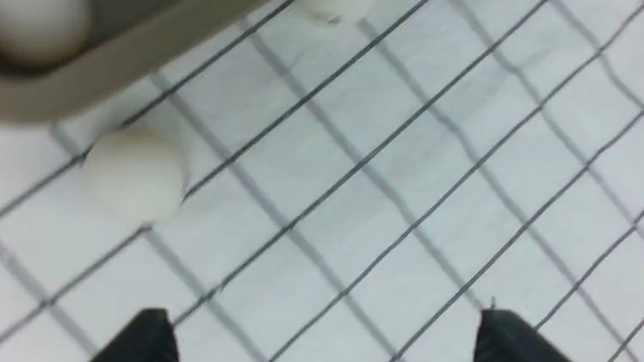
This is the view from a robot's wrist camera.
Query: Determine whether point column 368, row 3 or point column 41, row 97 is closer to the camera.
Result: Point column 41, row 97.
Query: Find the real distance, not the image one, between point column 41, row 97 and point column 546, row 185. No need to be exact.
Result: 27 cm.
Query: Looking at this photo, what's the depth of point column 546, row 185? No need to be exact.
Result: 41 cm.
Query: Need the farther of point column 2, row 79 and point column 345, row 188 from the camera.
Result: Point column 345, row 188.
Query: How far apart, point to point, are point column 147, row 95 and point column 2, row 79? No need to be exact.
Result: 9 cm.
